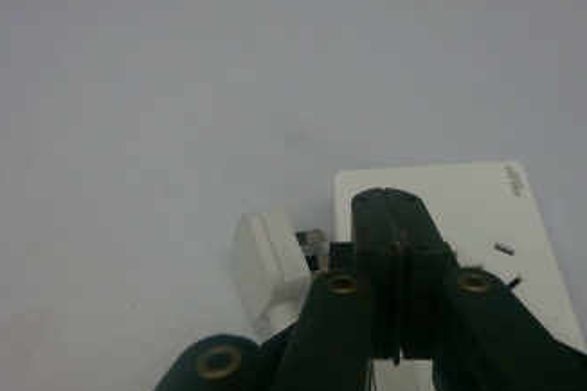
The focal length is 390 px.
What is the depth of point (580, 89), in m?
0.228
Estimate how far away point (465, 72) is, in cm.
23.2
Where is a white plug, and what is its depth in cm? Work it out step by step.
Pixel: (270, 267)
Endpoints: (255, 319), (284, 213)
Apparent span = √((284 − 255)² + (319 − 213)²) = 110 px
Physical span ≈ 4.1 cm
Distance from the camera = focal length × physical span / apparent span = 390 × 4.1 / 110 = 14.5 cm
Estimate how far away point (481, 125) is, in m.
0.213
